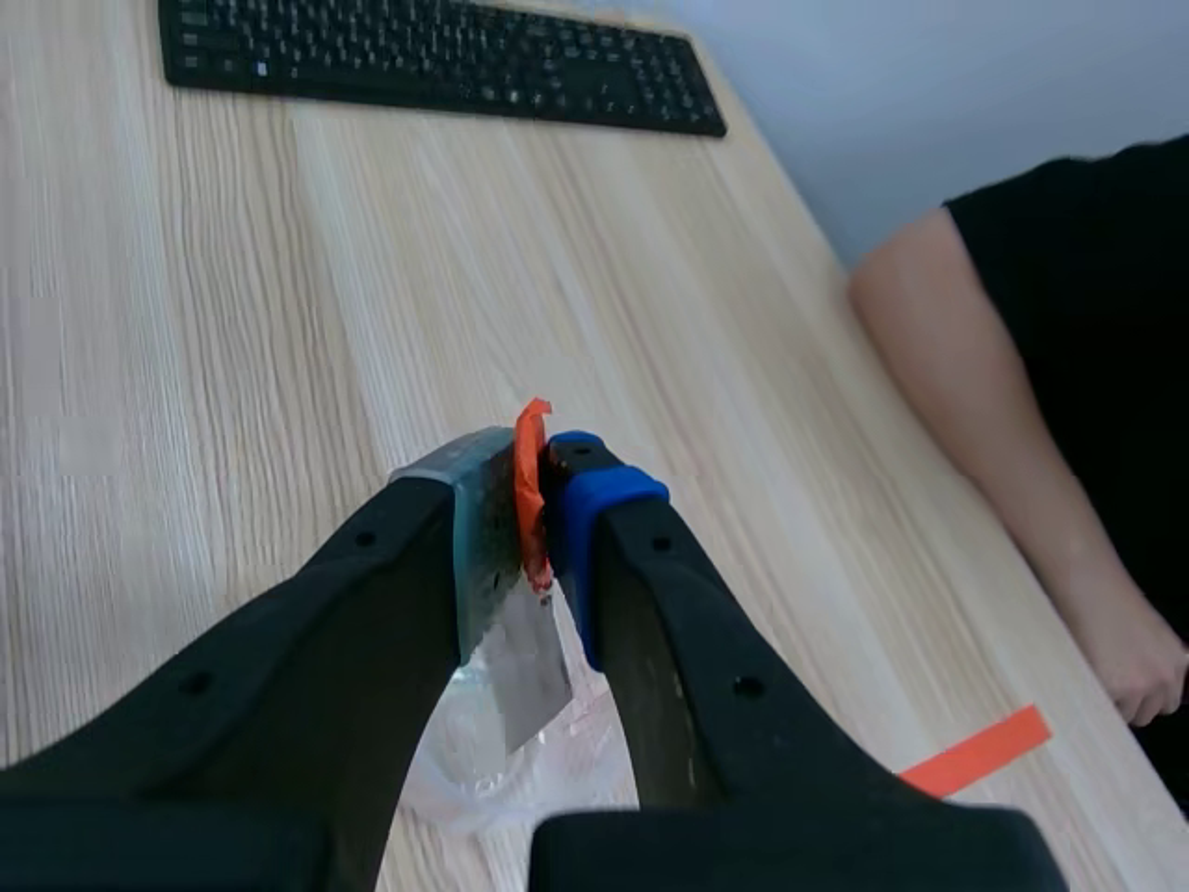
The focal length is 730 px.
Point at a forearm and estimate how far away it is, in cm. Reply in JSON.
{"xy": [1011, 435], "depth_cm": 49.4}
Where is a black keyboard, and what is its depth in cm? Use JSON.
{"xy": [435, 65], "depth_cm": 52.5}
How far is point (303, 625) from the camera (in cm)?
7.1
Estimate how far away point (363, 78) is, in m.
0.492
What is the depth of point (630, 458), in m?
0.423
